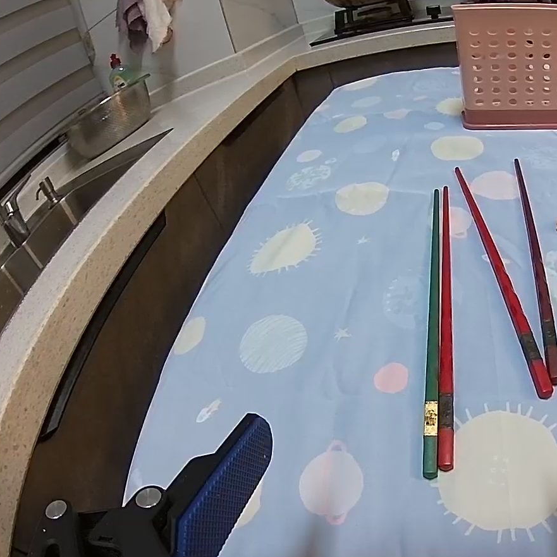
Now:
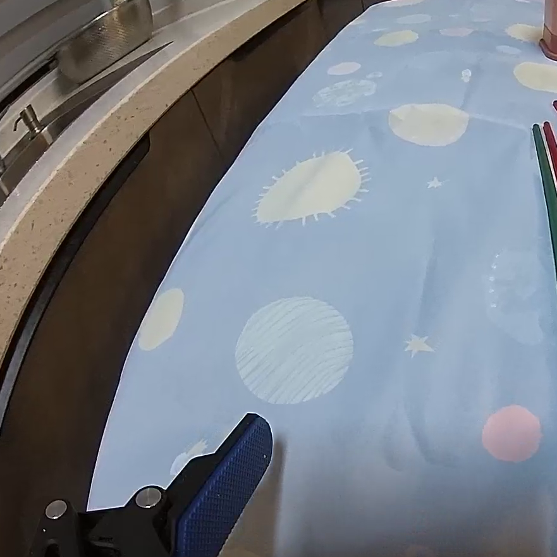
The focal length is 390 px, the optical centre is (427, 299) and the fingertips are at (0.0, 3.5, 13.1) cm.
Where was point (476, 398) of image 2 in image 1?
[373, 359]
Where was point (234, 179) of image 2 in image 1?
[232, 247]
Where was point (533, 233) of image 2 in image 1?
[419, 265]
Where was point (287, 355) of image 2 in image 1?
[270, 346]
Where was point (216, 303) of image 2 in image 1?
[226, 323]
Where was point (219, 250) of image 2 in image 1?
[227, 292]
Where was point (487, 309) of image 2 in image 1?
[385, 312]
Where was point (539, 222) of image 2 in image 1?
[424, 258]
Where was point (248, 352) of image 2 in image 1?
[246, 347]
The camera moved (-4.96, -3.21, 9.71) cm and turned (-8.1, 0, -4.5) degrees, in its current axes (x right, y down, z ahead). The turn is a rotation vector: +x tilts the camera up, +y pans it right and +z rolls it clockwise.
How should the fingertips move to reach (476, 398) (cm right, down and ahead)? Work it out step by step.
Same point in image 1: (373, 359)
Lens distortion: small
With the camera's turn undone = (373, 359) rotated by (8.1, 0, 4.5) degrees = (371, 299)
Shift in x = 371 - 476 = -105 px
Pixels from centre = 371 - 427 = -56 px
Depth = (focal length · move right - pixels from centre · move ahead) / shift = (390 · (-4.96) - (-56) · 9.71) / (-105) = (-1934.4 - (-543.76)) / (-105) = -1390.64 / (-105) = 13.2 cm
Right of the camera ≈ 1.7 cm
Down from the camera ≈ 3.5 cm
From the fingertips = (right, down, depth) - fingertips = (1.7, 3.5, 13.2) - (0.0, 3.5, 13.1) = (1.7, 0.0, 0.1) cm
Would the fingertips close on that exact spot? yes
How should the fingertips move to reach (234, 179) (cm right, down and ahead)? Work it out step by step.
Same point in image 1: (232, 247)
Lens distortion: too large to triangulate
Depth ≈ 21.7 cm
Right of the camera ≈ -12.2 cm
Down from the camera ≈ -7.5 cm
From the fingertips = (right, down, depth) - fingertips = (-12.2, -7.5, 21.7) - (0.0, 3.5, 13.1) = (-12.2, -11.0, 8.6) cm
Would the fingertips close on that exact spot? no
